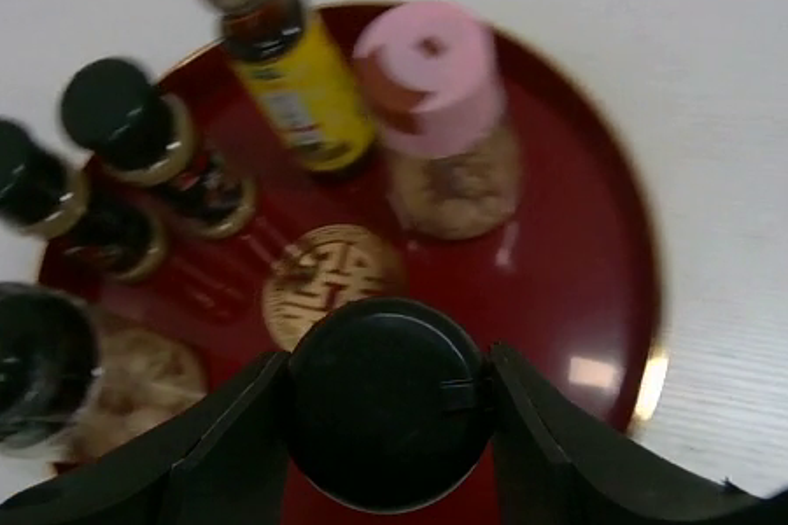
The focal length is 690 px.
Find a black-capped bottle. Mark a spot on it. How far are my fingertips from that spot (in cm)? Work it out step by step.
Where the fingertips would meet: at (389, 363), depth ≈ 14.9 cm
Black-capped bottle: at (379, 415), depth ≈ 12.9 cm
Ahead = object depth - fingertip depth = 12.9 - 14.9 = -2.0 cm
Right of the fingertips ≈ -0.1 cm
Down from the fingertips ≈ 0.7 cm
Distance = sqrt(ahead^2 + right^2 + down^2) = sqrt((-2.0)^2 + (-0.1)^2 + 0.7^2) = 2.1 cm
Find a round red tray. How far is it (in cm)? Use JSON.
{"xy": [594, 242], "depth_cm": 31.8}
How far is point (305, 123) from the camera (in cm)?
29.8
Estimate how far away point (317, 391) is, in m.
0.131
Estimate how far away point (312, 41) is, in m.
0.265
